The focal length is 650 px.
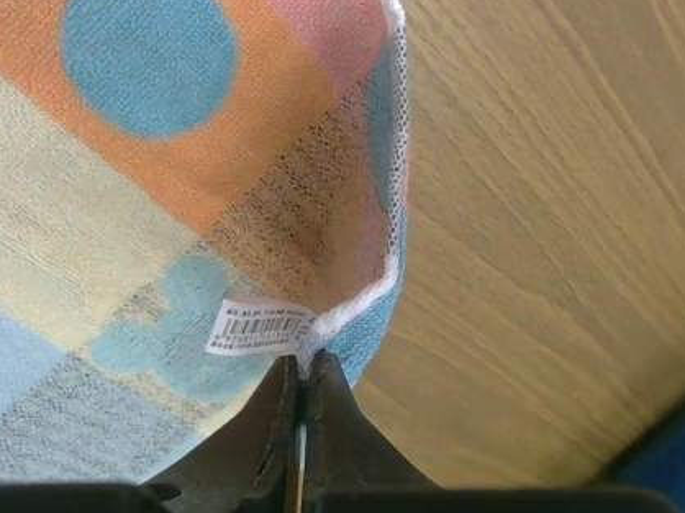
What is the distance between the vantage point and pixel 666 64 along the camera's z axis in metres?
0.224

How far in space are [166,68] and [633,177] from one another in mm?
175

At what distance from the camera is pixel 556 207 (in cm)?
24.3

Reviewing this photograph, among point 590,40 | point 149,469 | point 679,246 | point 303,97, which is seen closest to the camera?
point 303,97

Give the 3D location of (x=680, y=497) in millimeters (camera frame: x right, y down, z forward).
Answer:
(162, 115, 305)

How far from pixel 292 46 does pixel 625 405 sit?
25.7cm

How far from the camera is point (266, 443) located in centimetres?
9.1

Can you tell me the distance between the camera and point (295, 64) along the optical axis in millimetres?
183

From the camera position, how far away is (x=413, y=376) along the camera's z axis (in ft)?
0.883

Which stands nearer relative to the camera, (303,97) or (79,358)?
(303,97)

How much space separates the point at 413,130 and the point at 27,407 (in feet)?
0.517

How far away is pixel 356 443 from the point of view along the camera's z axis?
91 mm

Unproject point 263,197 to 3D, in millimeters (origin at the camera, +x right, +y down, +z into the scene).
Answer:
(-25, -18, 202)

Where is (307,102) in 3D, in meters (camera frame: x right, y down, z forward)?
(-0.010, -0.044, 0.190)

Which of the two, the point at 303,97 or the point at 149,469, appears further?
the point at 149,469

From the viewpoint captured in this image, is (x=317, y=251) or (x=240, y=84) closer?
(x=240, y=84)

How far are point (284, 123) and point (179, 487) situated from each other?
13.5cm

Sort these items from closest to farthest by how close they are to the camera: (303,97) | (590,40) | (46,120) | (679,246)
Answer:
(46,120)
(303,97)
(590,40)
(679,246)

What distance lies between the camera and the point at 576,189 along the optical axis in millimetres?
242

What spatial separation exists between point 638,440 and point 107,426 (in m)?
0.279

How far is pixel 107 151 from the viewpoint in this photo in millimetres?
178

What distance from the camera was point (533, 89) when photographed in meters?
0.212
